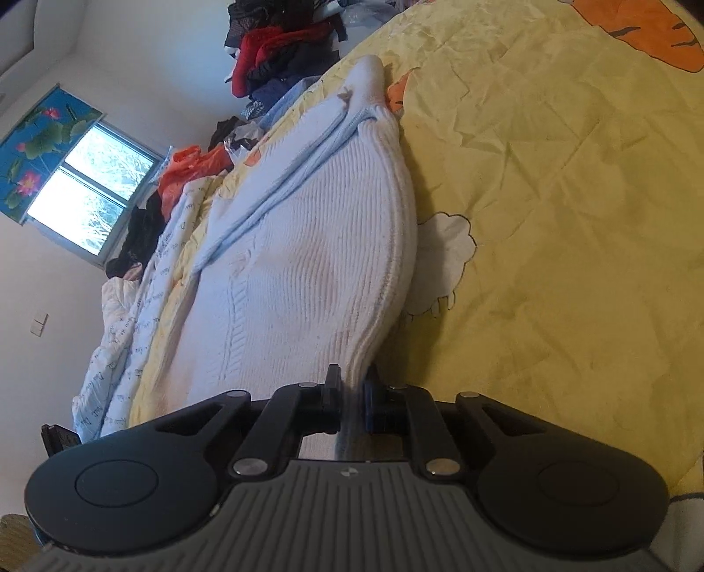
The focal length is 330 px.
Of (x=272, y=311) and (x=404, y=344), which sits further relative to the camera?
(x=272, y=311)

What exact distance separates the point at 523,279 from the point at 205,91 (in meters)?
3.038

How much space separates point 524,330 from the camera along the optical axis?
115 millimetres

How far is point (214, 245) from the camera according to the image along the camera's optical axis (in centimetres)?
48.7

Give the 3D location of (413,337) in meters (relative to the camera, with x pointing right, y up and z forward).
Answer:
(0.032, -0.021, 0.156)

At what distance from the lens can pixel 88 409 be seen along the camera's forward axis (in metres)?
0.639

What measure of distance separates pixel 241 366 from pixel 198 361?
0.131 m

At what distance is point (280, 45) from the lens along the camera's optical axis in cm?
134.0

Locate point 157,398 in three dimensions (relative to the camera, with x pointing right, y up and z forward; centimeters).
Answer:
(-30.0, -16.5, 43.6)

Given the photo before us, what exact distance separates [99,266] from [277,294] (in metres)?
2.315

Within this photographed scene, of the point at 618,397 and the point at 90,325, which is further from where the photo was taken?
the point at 90,325

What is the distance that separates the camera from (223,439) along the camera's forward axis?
68 mm

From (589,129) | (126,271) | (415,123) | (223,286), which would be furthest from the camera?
(126,271)

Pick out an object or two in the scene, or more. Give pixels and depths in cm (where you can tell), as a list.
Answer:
- sweater (307, 273): 25.0 cm
- window (92, 193)

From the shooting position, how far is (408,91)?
281 mm

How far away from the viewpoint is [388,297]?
0.152m

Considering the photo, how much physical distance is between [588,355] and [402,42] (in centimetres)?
49.4

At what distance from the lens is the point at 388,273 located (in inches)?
6.20
